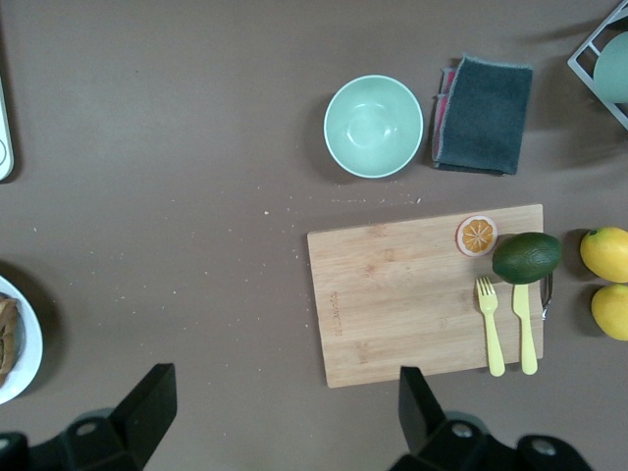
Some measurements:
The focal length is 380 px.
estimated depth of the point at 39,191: 51.0 cm
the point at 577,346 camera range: 57.5 cm
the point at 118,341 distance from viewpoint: 55.6 cm
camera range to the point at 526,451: 9.5 cm
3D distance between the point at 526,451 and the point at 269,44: 50.4 cm
